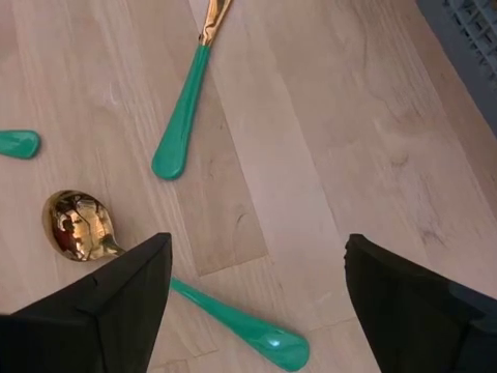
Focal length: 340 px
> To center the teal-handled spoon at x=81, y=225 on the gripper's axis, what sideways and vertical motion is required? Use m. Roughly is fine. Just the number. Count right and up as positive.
-0.11, -0.04
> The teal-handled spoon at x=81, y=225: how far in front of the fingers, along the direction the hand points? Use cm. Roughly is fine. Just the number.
10
